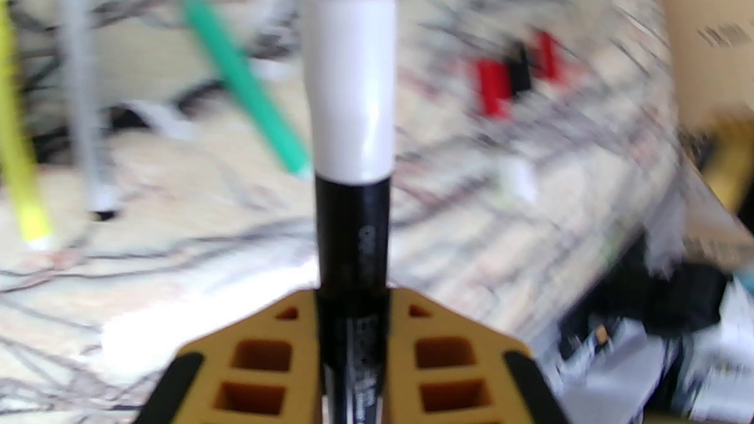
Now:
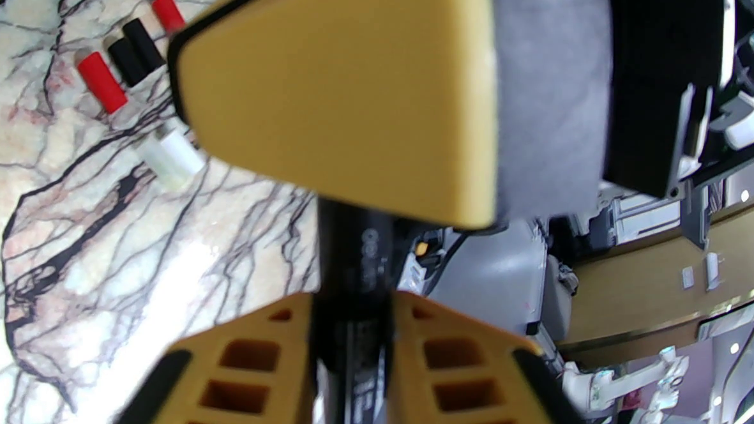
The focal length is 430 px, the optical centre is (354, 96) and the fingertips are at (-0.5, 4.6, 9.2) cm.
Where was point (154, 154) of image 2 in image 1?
[499, 167]
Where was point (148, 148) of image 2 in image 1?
[498, 160]
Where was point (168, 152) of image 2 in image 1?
[507, 170]
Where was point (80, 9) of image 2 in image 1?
[482, 8]
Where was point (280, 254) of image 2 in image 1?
[530, 289]
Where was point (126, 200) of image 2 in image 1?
[460, 196]
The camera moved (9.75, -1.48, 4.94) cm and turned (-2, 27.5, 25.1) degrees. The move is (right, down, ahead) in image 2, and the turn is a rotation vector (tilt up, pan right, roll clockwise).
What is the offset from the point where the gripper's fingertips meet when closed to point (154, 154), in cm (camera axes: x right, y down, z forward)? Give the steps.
In image 1: (499, 167)
Lens distortion: too large to triangulate
Depth by eye: about 24.0 cm
Right of the camera: about -12.2 cm
Down from the camera: about 3.5 cm
From the fingertips = (right, down, depth) - fingertips = (-12.2, 3.5, 24.0) - (-0.5, 4.6, 9.2) = (-11.7, -1.1, 14.8) cm
Would the fingertips close on that exact spot? no
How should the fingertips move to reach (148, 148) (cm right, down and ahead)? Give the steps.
In image 1: (498, 160)
Lens distortion: too large to triangulate
Depth by eye: about 23.9 cm
Right of the camera: about -12.6 cm
Down from the camera: about 3.2 cm
From the fingertips = (right, down, depth) - fingertips = (-12.6, 3.2, 23.9) - (-0.5, 4.6, 9.2) = (-12.1, -1.4, 14.7) cm
Would the fingertips close on that exact spot? no
